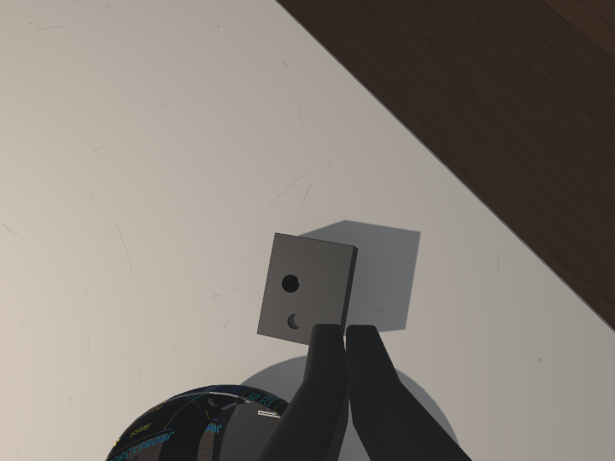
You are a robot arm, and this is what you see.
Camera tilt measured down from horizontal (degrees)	79
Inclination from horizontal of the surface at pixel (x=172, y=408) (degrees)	71
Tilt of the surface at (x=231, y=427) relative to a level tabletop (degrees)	0
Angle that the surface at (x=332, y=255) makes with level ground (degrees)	0
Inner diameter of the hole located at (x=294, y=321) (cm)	1
